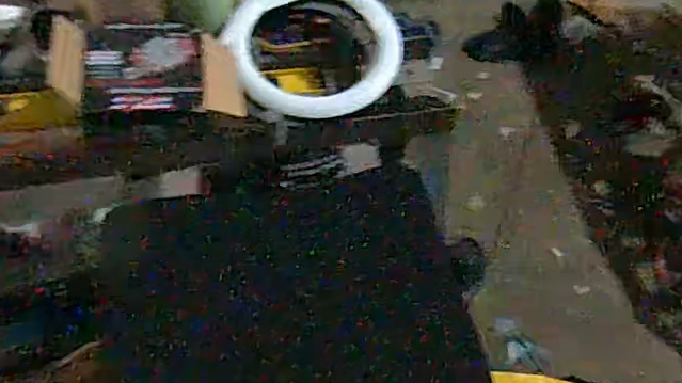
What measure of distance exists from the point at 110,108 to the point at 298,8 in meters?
0.33

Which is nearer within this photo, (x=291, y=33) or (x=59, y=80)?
(x=59, y=80)

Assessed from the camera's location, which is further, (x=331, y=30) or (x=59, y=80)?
(x=331, y=30)

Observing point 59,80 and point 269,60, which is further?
point 269,60

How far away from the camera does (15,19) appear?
934 millimetres

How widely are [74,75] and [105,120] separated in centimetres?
6.4

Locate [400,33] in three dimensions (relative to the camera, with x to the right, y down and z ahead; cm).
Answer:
(8.7, -22.9, 89.0)

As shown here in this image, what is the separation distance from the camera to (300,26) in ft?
3.10

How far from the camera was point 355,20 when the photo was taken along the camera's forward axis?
3.102ft

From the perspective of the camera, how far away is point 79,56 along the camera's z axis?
0.77 m

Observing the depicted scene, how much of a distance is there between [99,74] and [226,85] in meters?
0.15

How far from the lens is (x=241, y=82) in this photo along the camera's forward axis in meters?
0.82

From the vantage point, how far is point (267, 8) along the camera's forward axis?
3.001 ft

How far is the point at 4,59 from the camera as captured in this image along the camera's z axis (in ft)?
3.03

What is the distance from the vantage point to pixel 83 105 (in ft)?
2.48

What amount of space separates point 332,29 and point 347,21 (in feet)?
0.08

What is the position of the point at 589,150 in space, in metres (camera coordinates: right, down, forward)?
(0.311, -0.051, 0.758)

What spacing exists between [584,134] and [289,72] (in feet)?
1.45

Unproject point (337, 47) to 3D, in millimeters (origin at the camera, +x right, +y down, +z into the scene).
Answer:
(-5, -222, 950)

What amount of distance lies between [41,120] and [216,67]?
0.699 ft

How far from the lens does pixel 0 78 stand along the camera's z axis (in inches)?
36.01
